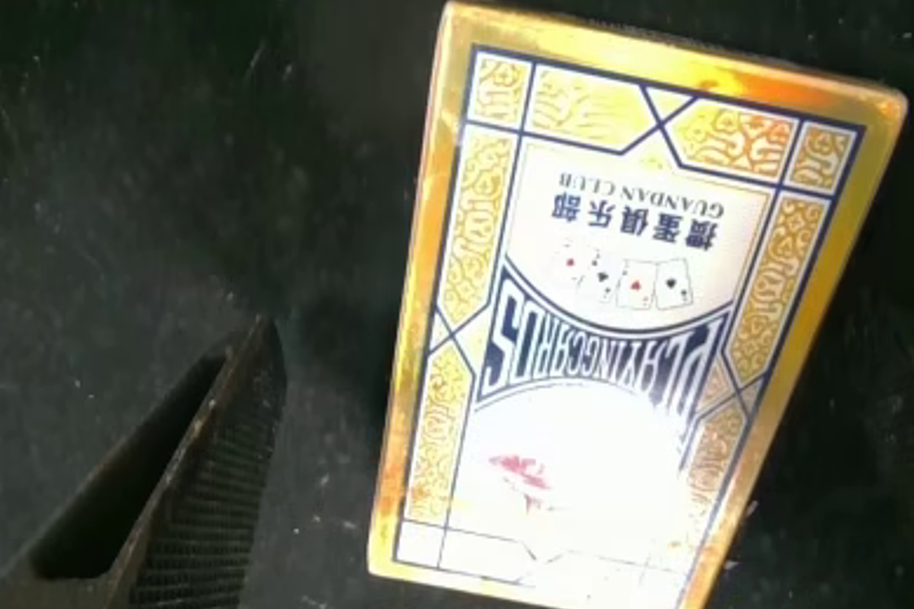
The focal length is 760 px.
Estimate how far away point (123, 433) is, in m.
0.144
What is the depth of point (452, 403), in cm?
12.5
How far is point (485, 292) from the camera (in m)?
0.116
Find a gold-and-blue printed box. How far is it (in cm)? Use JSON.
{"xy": [654, 168], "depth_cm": 10.6}
